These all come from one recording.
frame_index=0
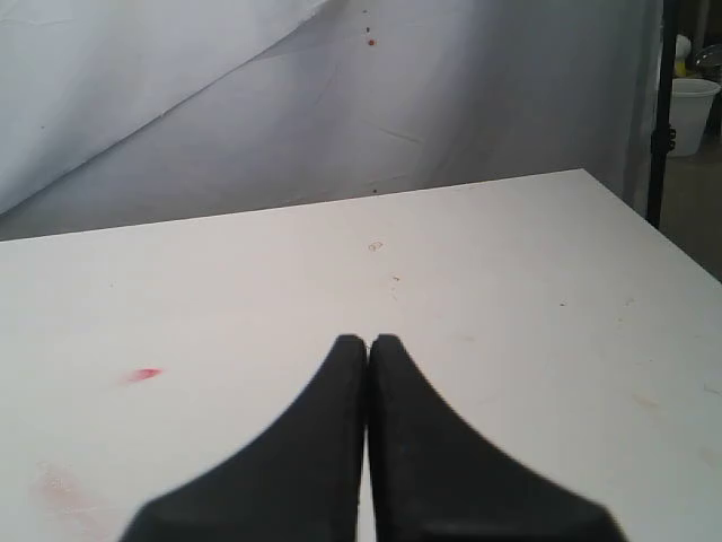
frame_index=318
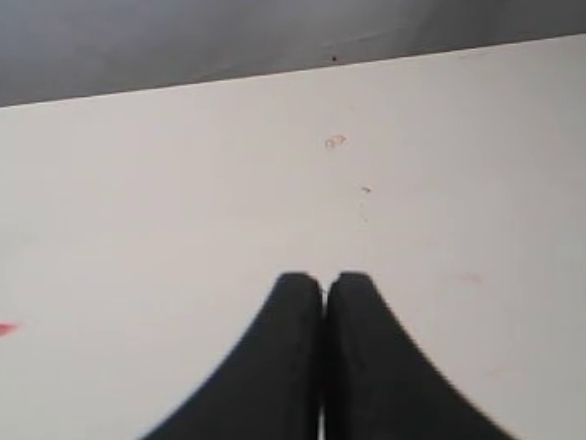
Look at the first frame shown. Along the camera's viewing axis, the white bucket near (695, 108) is 96.1 inches out.
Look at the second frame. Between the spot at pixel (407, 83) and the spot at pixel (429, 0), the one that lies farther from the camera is the spot at pixel (429, 0).
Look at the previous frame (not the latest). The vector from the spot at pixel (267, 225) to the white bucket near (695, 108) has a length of 96.4 inches.
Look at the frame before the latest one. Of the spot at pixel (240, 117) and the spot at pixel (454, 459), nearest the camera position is the spot at pixel (454, 459).
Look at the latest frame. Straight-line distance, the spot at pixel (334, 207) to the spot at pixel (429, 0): 20.2 inches.
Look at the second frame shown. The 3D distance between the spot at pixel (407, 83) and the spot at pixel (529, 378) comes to 12.6 inches.
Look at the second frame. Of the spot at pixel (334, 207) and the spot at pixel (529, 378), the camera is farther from the spot at pixel (334, 207).
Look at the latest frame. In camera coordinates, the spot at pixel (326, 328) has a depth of 4.0 inches.
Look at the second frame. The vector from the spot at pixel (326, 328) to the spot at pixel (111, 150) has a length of 20.8 inches.
